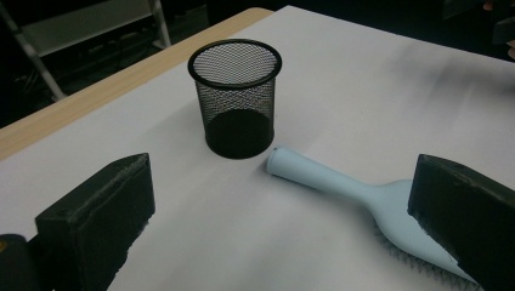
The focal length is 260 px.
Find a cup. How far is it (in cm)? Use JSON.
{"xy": [235, 96], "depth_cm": 23.2}
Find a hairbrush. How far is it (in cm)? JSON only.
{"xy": [358, 194], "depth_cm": 23.4}
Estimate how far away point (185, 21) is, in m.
2.177
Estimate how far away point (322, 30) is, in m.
0.514
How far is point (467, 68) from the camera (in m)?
0.423
